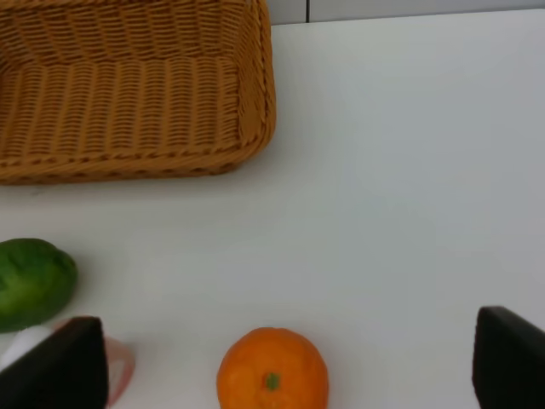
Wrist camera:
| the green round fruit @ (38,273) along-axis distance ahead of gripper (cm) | 22 |
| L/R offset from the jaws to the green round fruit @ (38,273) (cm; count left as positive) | 16 |
